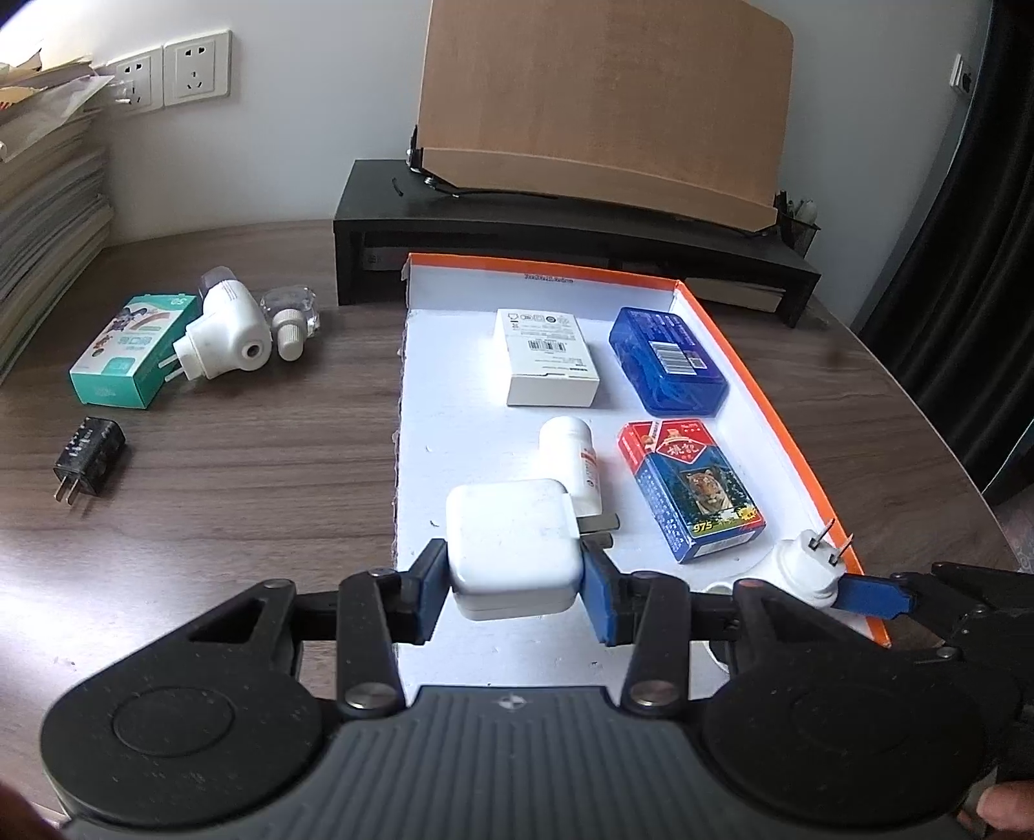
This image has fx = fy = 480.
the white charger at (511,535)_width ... 0.039m
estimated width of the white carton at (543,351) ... 0.062m
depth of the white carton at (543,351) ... 0.314m
